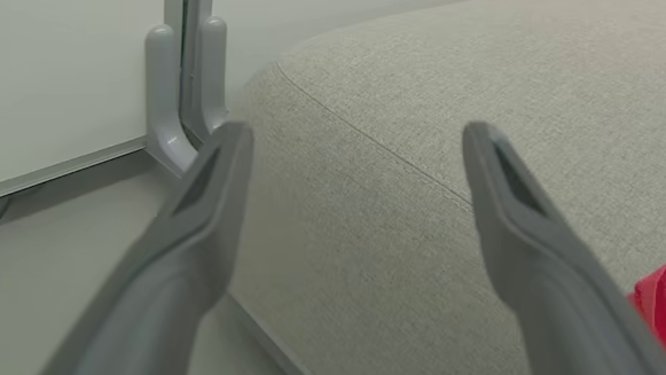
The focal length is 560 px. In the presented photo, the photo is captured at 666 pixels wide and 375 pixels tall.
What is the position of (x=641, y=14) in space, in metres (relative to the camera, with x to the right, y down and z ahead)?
(0.374, -0.207, 0.630)

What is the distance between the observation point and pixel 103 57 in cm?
68.5

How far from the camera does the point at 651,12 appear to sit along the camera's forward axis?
646 mm

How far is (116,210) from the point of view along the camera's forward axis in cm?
80.0

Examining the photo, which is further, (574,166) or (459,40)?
(459,40)

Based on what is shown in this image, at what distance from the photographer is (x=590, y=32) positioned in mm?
546

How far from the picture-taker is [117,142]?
0.776 metres

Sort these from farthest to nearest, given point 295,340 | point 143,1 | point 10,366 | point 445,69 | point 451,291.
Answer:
point 143,1 → point 10,366 → point 295,340 → point 445,69 → point 451,291

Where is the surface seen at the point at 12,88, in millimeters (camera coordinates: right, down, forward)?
(-352, -109, 632)

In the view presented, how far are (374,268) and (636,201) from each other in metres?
0.174

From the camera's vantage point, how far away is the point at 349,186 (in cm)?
40.2

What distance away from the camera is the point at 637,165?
0.361 m

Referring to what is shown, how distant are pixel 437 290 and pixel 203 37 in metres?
0.540

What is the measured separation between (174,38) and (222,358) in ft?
1.306

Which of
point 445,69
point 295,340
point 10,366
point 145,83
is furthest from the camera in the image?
point 145,83

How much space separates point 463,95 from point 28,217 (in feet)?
2.000

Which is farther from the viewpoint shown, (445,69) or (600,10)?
(600,10)

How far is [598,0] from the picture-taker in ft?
2.218

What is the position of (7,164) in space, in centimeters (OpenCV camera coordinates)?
(-37.8, -2.8, 68.4)

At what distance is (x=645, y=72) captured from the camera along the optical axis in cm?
47.4

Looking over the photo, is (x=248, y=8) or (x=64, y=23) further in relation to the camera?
(x=248, y=8)

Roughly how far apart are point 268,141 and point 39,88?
0.354 metres

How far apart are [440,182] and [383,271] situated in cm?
7.2
